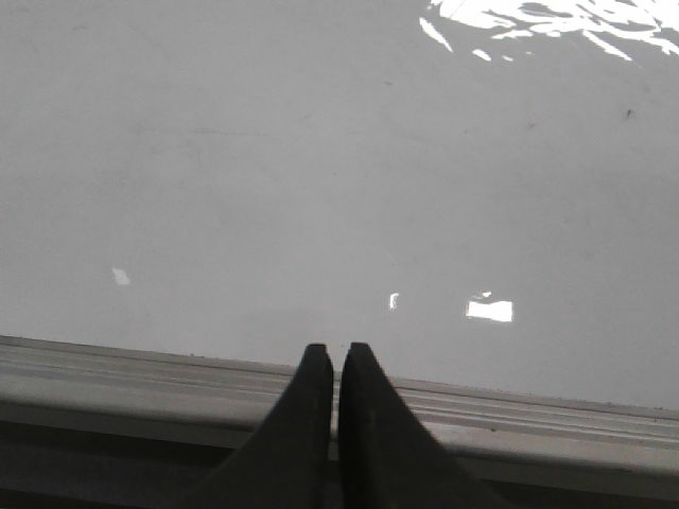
### camera to pixel (296, 170) distance pls
(in centimeters) Number only.
17.5

### What's the range from the camera to pixel (655, 110)? (in centimeters) Number only.
17.0

### Tell me the distance between the camera and pixel (333, 428). (in centimeters) Number only.
11.6

### Let me check the distance from pixel (394, 462) to pixel (655, 110). (in centimeters) Number only.
15.4

### Distance from camera: which is greater, pixel (394, 462) or pixel (324, 300)?
pixel (324, 300)

### Depth estimate for pixel (594, 24), please. (in centimeters) Number only.
17.3

